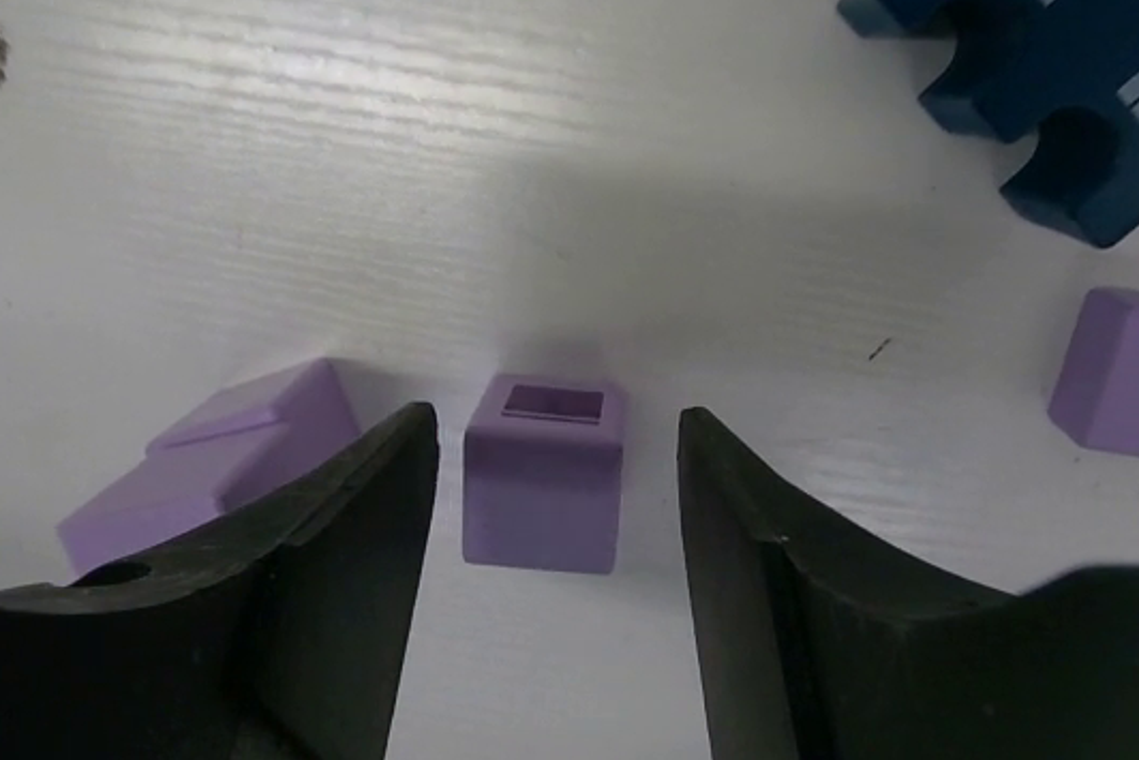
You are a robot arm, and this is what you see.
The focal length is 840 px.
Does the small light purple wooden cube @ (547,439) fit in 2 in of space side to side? yes
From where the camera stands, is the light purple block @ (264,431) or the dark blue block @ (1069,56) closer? dark blue block
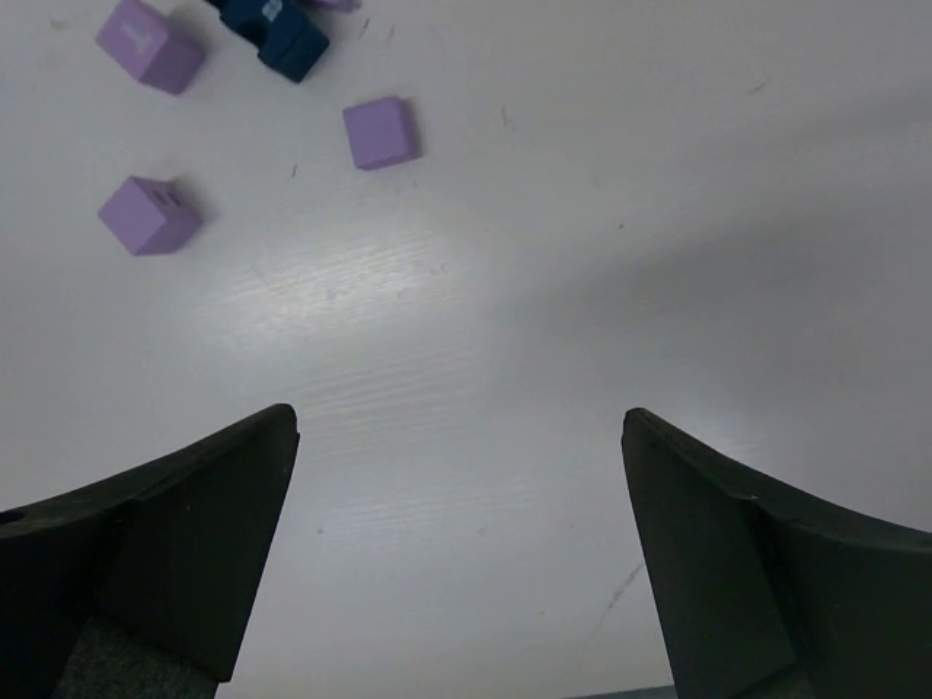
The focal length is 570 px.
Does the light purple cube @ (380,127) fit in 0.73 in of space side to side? no
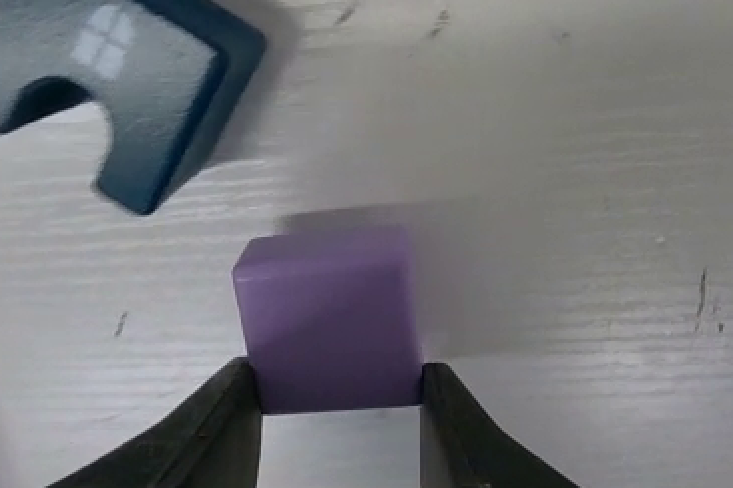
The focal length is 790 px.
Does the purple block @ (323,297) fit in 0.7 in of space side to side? no
